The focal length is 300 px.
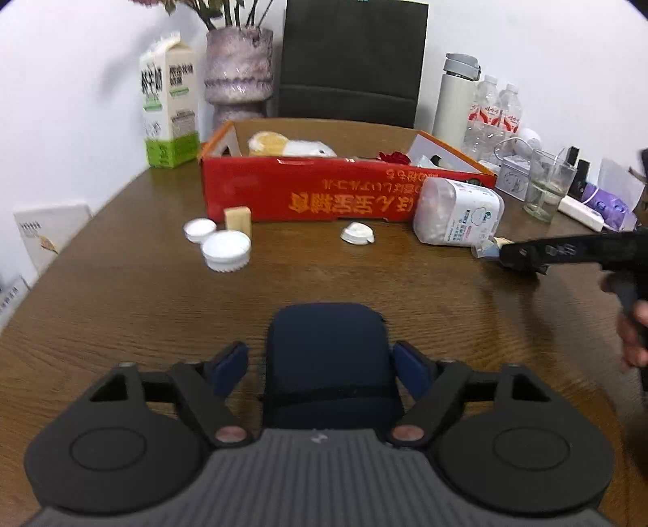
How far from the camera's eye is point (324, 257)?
0.854ft

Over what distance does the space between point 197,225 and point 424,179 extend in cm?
22.8

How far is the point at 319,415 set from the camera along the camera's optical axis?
113mm

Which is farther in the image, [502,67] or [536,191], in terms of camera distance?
[502,67]

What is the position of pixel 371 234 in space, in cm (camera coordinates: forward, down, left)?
(28.2, -3.5, -4.9)

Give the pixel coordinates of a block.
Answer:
(238,221)

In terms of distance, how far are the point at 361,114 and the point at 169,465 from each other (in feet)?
1.831

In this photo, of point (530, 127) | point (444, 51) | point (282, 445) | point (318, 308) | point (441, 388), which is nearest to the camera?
point (282, 445)

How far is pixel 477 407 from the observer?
0.155 meters

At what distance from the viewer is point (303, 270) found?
0.245 m

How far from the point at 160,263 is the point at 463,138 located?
1.747 feet

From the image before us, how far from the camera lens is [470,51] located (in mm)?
478

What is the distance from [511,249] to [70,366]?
1.219ft

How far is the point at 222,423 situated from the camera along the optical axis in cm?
6.0

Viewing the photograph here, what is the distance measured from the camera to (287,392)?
0.121m

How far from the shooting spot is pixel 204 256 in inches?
9.13

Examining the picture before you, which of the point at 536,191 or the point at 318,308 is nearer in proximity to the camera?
the point at 318,308

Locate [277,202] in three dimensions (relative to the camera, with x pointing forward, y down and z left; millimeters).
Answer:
(287, -67, 42)
